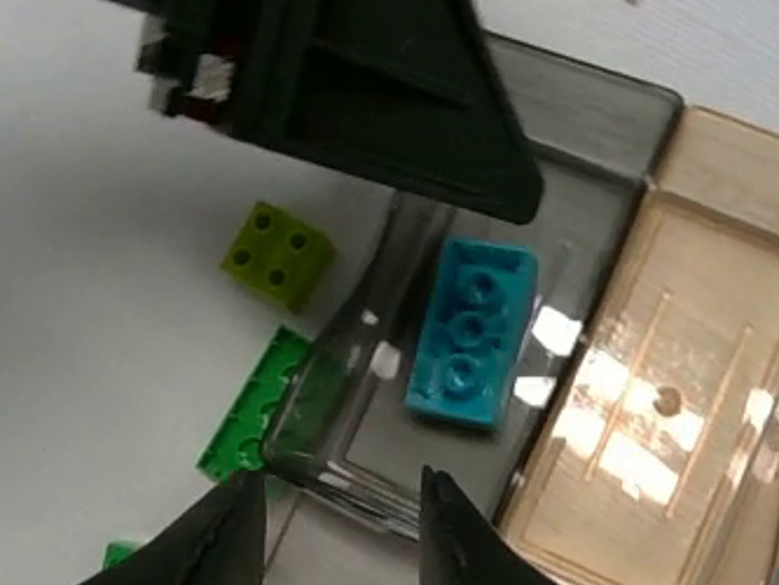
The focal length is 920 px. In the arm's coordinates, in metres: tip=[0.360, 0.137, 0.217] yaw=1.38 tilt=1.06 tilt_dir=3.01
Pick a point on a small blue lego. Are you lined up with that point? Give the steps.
Small blue lego: pixel (485, 281)
Where the gripper would land, going straight down: (421, 526)
Gap right in the image: about 0.025 m
Gap up in the image: about 0.086 m
Image right, in the arm's axes = (cos(yaw), sin(yaw)) = (cos(1.38), sin(1.38)) = (0.190, 0.982)
Image up, in the arm's axes = (-sin(yaw), cos(yaw)) = (-0.982, 0.190)
Move = gap right * image right + gap up * image up = 0.025 * (0.190, 0.982) + 0.086 * (-0.982, 0.190) = (-0.080, 0.041) m
Target = tip + move = (0.360, 0.137) + (-0.080, 0.041) = (0.280, 0.178) m
Length of the move = sqrt((-0.080)^2 + 0.041^2) = 0.090 m
Lined up (within 0.02 m)? 0.090 >= 0.02, so no
